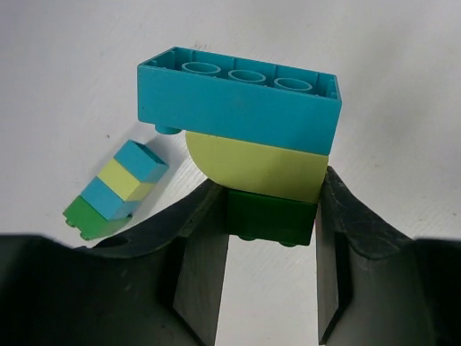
**Question:** In terms of the image's left and right, which way does the small dark green lego @ [282, 220] go to reach the green brick @ [81, 216]?
Options: right | left
**Answer:** left

**Question:** What is the depth of the small dark green lego @ [282, 220] relative to the green brick @ [81, 216], as seen from the camera: closer or farther?
Options: farther | closer
**Answer:** closer

